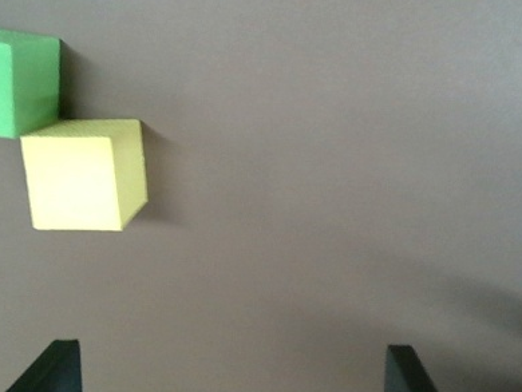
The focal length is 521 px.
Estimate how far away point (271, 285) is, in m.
0.410
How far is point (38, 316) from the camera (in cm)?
44.0
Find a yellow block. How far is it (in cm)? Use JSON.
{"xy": [84, 174], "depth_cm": 33.3}
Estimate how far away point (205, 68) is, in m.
0.364
